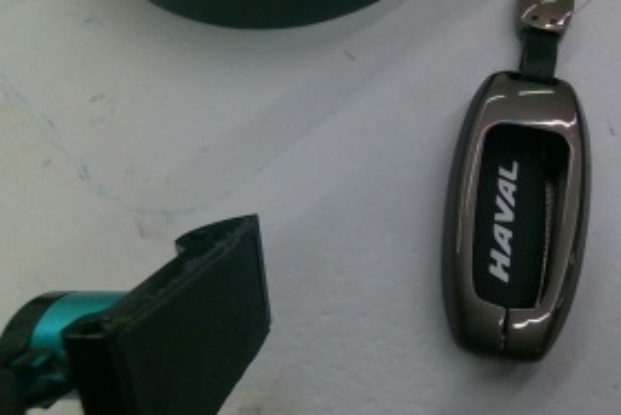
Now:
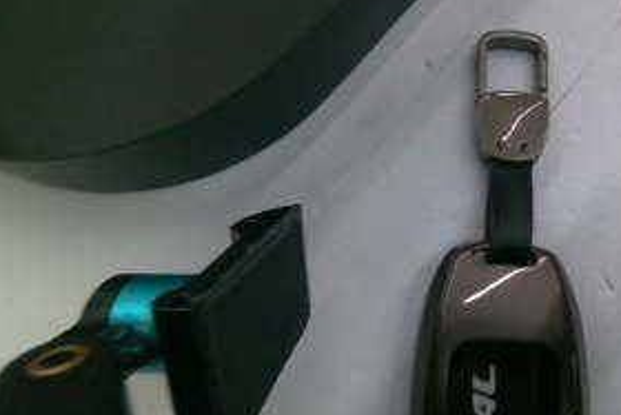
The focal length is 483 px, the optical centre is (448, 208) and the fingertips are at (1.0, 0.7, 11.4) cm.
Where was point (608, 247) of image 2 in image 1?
[613, 106]
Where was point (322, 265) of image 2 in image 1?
[387, 92]
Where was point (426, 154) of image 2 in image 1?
[477, 29]
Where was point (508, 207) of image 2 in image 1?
[537, 55]
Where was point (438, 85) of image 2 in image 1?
out of view
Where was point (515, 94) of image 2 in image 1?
out of view
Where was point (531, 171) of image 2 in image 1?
[557, 45]
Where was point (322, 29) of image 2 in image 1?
out of view
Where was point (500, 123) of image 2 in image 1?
[534, 4]
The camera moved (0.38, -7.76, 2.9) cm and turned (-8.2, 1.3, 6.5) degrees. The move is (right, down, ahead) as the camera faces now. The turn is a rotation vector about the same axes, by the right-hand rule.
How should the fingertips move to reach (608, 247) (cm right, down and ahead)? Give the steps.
In image 1: (613, 106)
Lens distortion: small
Corrected for the turn = (613, 106) rotated by (8.2, -1.3, -6.5) degrees = (591, 14)
Shift in y = 14 − 247 = -233 px
Pixels from centre = 14 − 208 = -194 px
Depth = (focal length × move down − pixels from centre × move ahead) ÷ shift = (483 × (-7.76) − (-194) × 2.9) ÷ (-233) = (-3748.08 − (-562.6)) ÷ (-233) = -3185.48 ÷ (-233) = 13.7 cm
Right of the camera = (x − centre x) × depth ÷ focal length = (608 − 448) × 13.7 ÷ 483 = 4.5 cm
Down from the camera = (y − centre y) × depth ÷ focal length = (247 − 208) × 13.7 ÷ 483 = 1.1 cm
Offset = (right, down, depth) − fingertips = (4.5, 1.1, 13.7) − (1.0, 0.7, 11.4) = (3.5, 0.4, 2.3) cm
Between the fingers? no
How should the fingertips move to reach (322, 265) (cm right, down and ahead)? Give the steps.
In image 1: (387, 92)
Lens distortion: small
Corrected for the turn = (387, 92) rotated by (8.2, -1.3, -6.5) degrees = (355, 24)
Shift in y = 24 − 265 = -241 px
Pixels from centre = 24 − 208 = -184 px
Depth = (focal length × move down − pixels from centre × move ahead) ÷ shift = (483 × (-7.76) − (-184) × 2.9) ÷ (-241) = (-3748.08 − (-533.6)) ÷ (-241) = -3214.48 ÷ (-241) = 13.3 cm
Right of the camera = (x − centre x) × depth ÷ focal length = (322 − 448) × 13.3 ÷ 483 = -3.5 cm
Down from the camera = (y − centre y) × depth ÷ focal length = (265 − 208) × 13.3 ÷ 483 = 1.6 cm
Offset = (right, down, depth) − fingertips = (-3.5, 1.6, 13.3) − (1.0, 0.7, 11.4) = (-4.5, 0.9, 1.9) cm
Between the fingers? no
